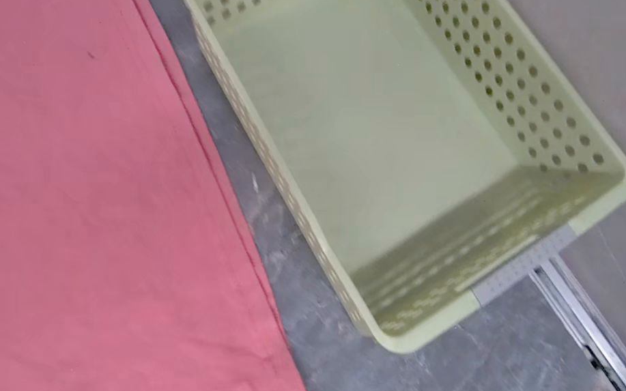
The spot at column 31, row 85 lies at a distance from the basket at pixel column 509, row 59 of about 38.6 centimeters.
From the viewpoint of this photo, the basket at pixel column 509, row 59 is 36.0 centimeters away.
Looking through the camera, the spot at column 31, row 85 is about 37.5 centimeters away.
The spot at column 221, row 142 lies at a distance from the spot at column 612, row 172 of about 29.1 centimeters.
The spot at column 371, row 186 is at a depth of 37.6 centimeters.
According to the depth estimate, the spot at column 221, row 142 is 37.7 centimeters from the camera.
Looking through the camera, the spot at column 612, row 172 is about 33.0 centimeters away.
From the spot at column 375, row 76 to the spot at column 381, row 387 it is 24.0 centimeters.
